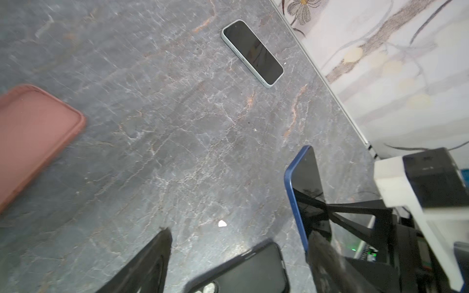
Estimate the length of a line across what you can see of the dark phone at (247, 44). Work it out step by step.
True size ≈ 14.7 cm
Edges: (231, 25), (278, 78)
Size in pixels = sqrt((278 - 231)^2 + (78 - 25)^2) = 71 px
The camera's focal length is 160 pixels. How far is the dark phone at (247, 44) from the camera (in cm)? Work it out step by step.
Depth = focal length * true size / size in pixels = 160 * 14.7 / 71 = 33.1 cm
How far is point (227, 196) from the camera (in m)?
0.26
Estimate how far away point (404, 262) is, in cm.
13.9
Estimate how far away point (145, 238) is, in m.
0.20
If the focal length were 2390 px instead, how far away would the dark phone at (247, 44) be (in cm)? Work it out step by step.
Depth = focal length * true size / size in pixels = 2390 * 14.7 / 71 = 494.8 cm
